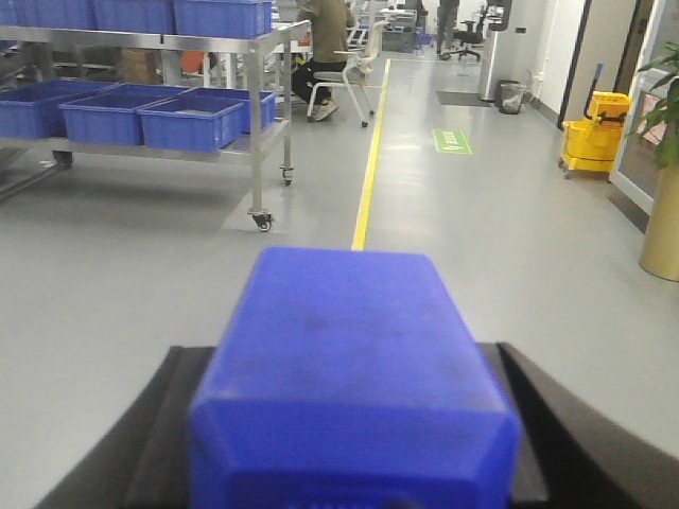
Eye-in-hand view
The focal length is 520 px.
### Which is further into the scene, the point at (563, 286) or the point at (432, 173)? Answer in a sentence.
Between the point at (563, 286) and the point at (432, 173), the more distant from the lens is the point at (432, 173).

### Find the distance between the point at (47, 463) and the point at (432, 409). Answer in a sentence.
Taking depth into account, the point at (47, 463) and the point at (432, 409) are 1.53m apart.

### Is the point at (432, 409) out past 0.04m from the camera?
yes

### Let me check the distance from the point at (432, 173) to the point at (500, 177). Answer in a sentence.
In the real scene, the point at (432, 173) and the point at (500, 177) are separated by 0.43m, point to point.

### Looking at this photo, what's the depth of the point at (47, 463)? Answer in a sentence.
In this image, the depth of the point at (47, 463) is roughly 1.30m.

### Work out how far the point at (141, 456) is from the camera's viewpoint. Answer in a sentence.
Looking through the camera, the point at (141, 456) is about 0.07m away.

